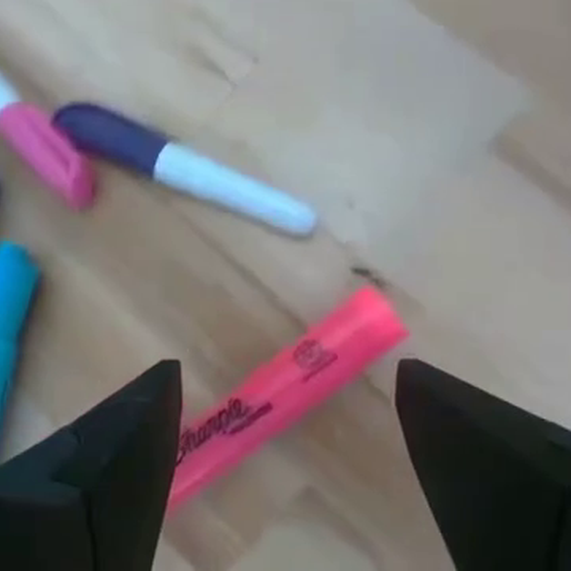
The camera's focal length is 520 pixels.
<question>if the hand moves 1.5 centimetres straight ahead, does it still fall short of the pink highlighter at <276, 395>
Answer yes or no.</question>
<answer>Yes.</answer>
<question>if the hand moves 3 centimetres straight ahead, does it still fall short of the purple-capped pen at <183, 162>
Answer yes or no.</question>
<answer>Yes.</answer>
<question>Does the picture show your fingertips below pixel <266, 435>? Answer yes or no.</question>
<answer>No.</answer>
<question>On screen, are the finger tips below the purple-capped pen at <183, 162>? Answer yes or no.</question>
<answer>Yes.</answer>
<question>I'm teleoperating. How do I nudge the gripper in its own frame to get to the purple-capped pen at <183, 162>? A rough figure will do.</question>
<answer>3 centimetres to the left, 4 centimetres up and 6 centimetres forward.</answer>
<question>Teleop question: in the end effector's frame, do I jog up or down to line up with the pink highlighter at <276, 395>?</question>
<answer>Down.</answer>
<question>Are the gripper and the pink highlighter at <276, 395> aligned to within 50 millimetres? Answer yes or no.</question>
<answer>Yes.</answer>
